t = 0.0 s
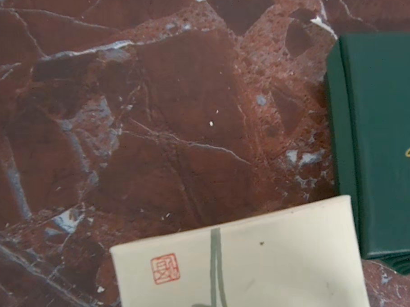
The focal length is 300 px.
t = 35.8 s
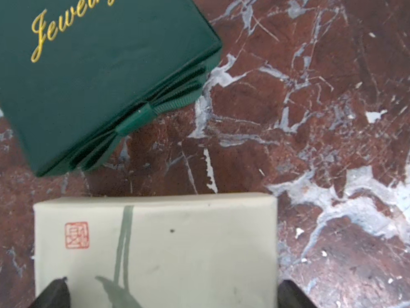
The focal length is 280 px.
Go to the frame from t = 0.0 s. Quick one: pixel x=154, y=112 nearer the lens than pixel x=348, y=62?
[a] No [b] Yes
[a] No
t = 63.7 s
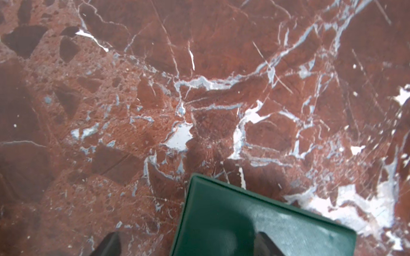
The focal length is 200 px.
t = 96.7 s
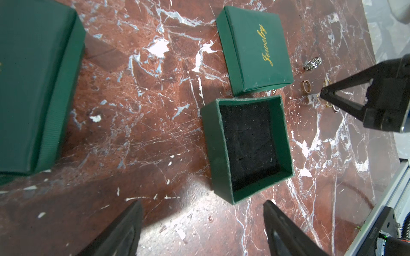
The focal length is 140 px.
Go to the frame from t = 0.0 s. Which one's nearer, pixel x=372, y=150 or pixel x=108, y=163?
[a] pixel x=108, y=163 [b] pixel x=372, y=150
[b] pixel x=372, y=150
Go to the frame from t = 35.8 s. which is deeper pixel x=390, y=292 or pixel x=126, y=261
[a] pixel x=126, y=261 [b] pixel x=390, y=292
[b] pixel x=390, y=292
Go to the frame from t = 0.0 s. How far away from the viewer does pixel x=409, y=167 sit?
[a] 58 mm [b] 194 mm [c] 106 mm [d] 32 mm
[c] 106 mm
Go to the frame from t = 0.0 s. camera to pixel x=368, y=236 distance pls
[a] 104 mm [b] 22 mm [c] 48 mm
[a] 104 mm
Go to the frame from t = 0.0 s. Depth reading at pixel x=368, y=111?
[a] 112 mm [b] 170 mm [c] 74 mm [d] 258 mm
[a] 112 mm
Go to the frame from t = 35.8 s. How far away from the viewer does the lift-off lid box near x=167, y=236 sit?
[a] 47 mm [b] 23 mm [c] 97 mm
[c] 97 mm
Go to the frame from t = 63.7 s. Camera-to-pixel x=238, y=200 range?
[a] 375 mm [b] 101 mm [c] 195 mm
[b] 101 mm
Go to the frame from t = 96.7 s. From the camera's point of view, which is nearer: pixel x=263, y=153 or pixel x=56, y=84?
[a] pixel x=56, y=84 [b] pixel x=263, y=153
[a] pixel x=56, y=84
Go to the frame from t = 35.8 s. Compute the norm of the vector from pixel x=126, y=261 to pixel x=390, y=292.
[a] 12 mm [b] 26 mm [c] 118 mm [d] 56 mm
[c] 118 mm
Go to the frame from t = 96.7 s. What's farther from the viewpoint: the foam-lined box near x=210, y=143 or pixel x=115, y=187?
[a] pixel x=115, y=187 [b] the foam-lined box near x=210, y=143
[b] the foam-lined box near x=210, y=143
